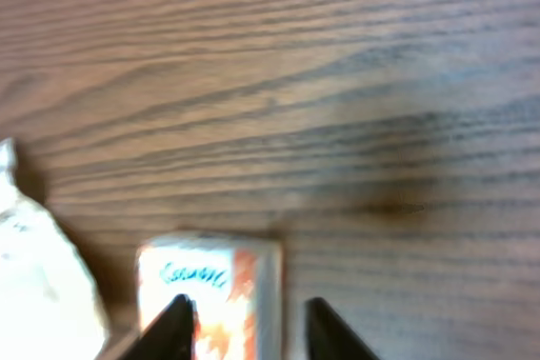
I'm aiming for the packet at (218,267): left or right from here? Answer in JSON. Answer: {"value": "left"}
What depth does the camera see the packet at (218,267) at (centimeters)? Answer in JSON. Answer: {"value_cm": 11.7}
